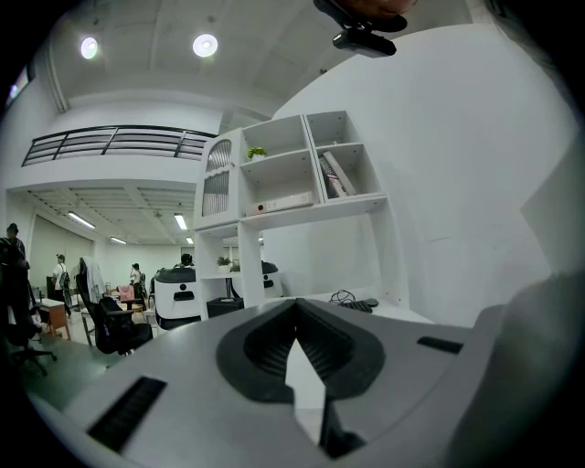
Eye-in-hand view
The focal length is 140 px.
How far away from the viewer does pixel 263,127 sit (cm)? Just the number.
77.9

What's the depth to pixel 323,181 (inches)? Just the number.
24.1

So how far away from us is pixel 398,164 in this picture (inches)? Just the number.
27.4

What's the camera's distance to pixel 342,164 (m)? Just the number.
0.792

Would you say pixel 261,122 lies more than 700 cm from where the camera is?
no

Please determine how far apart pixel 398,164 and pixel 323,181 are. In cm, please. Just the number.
56.8

